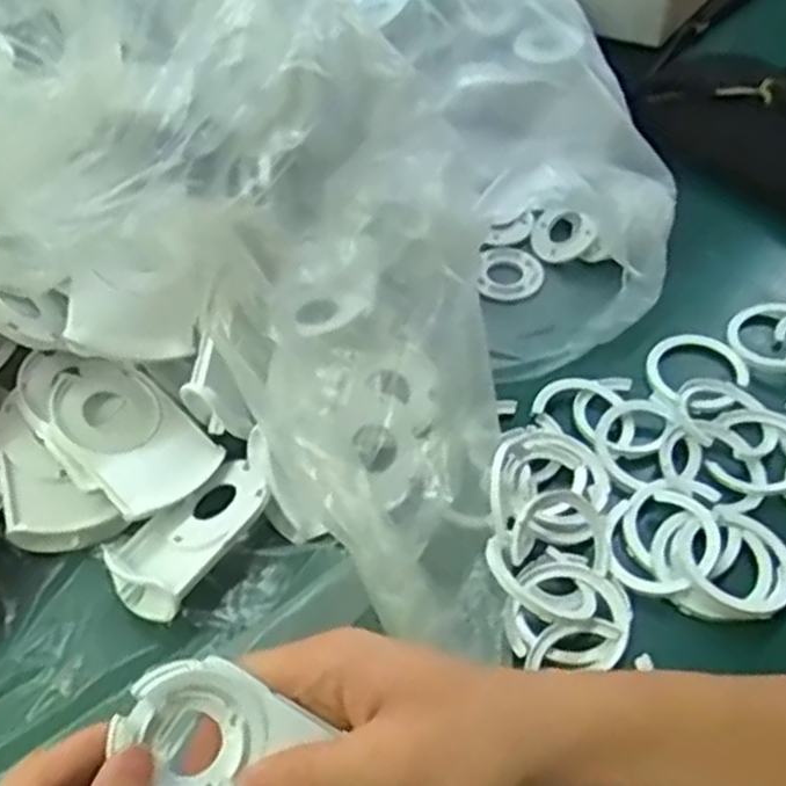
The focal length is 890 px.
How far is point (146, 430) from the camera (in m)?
0.411
